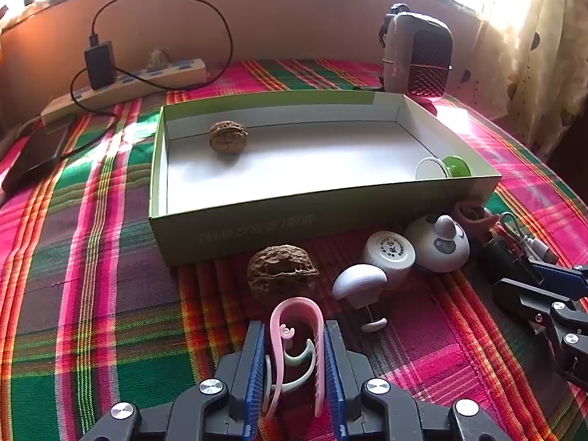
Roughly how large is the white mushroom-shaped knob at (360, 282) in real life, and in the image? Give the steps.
Physical size ≈ 2.0 cm
Endpoints: (349, 304), (370, 264)
Size in pixels = √((370 - 349)² + (304 - 264)²) = 45 px
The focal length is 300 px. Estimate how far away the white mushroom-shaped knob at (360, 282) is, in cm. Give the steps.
Depth = focal length · physical size / size in pixels = 300 · 2.0 / 45 = 13.3 cm
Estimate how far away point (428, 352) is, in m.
0.127
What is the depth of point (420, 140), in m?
0.260
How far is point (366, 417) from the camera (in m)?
0.069
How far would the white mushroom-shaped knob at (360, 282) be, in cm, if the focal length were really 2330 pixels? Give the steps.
Depth = focal length · physical size / size in pixels = 2330 · 2.0 / 45 = 103.6 cm
